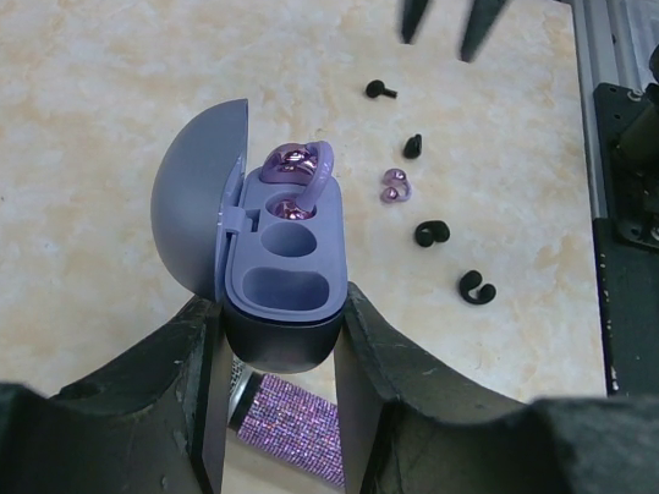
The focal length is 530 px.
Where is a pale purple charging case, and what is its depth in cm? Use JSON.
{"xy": [259, 262], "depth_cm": 11.5}
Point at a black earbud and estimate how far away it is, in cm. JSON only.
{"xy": [468, 284], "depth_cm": 39.1}
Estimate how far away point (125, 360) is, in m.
0.088
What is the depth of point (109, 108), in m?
0.452
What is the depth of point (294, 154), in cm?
13.9
